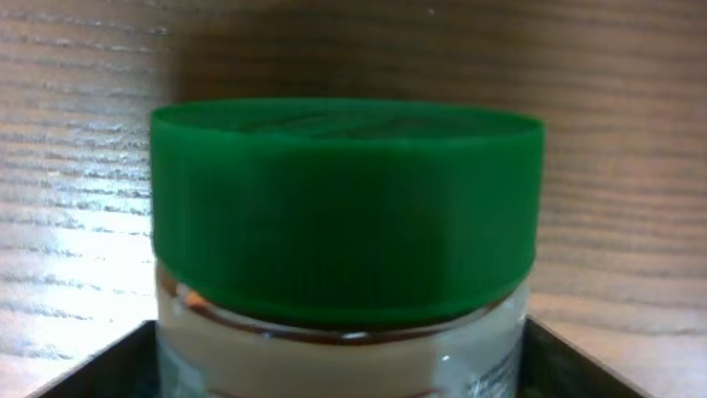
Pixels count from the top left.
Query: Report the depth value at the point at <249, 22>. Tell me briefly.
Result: Approximately 10.5 centimetres.
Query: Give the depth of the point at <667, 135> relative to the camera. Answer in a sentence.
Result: I'd say 13.3 centimetres.
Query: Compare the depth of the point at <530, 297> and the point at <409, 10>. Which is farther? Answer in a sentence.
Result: The point at <530, 297> is further away.
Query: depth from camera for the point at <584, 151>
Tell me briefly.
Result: Around 13.0 centimetres.
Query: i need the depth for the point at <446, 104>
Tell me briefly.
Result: 11.6 centimetres from the camera.
